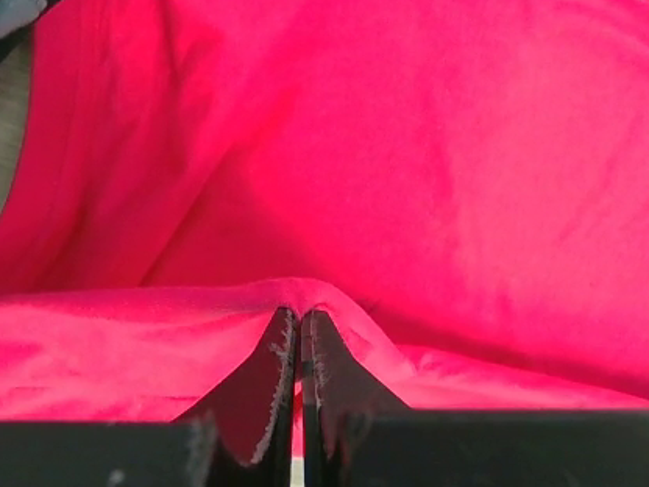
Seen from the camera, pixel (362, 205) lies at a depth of 33.1 centimetres.
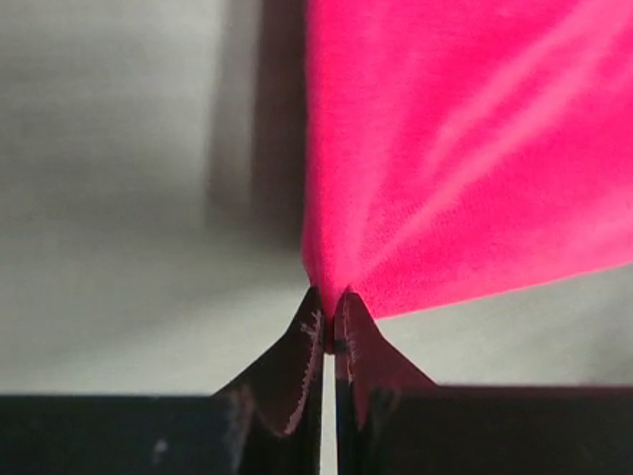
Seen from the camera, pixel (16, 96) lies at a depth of 10.3 centimetres.
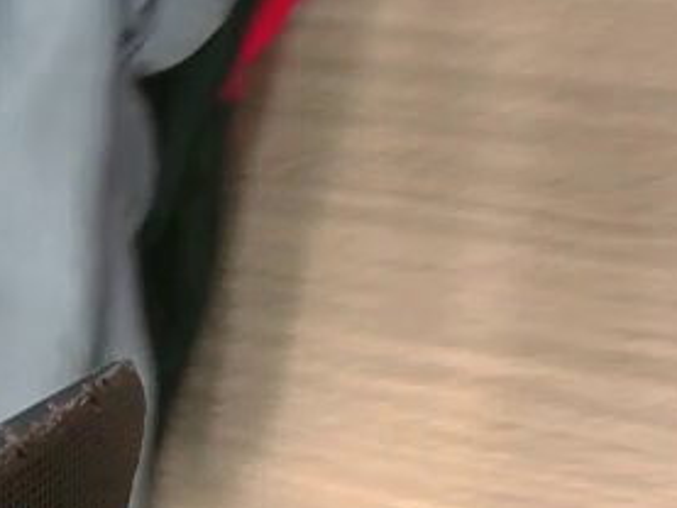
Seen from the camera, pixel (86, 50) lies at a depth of 23.5 centimetres.
